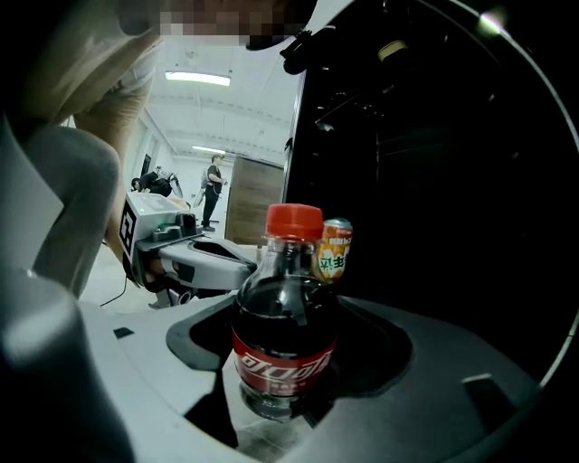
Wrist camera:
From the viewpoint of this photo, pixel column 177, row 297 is 12.8 cm away.
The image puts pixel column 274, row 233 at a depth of 9.5 cm.
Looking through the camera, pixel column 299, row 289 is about 8.8 cm away.
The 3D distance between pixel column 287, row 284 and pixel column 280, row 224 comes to 4.2 cm.
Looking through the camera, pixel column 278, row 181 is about 87.0 cm away.
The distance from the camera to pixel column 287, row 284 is 9.0 cm.
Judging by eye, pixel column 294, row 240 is 9.2 cm from the camera.
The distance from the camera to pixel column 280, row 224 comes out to 9.3 cm.
